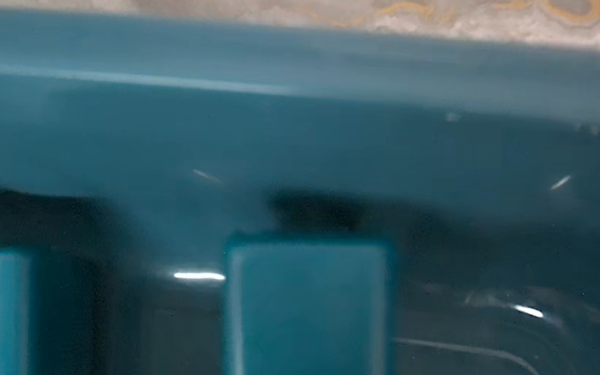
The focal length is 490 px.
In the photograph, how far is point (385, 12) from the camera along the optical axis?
13.1cm

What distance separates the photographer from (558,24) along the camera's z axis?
12.5 centimetres

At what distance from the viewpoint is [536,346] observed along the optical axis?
106 millimetres

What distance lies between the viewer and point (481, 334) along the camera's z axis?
0.107 metres

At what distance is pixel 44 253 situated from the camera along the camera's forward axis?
0.093 metres

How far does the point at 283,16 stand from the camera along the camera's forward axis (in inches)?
5.28
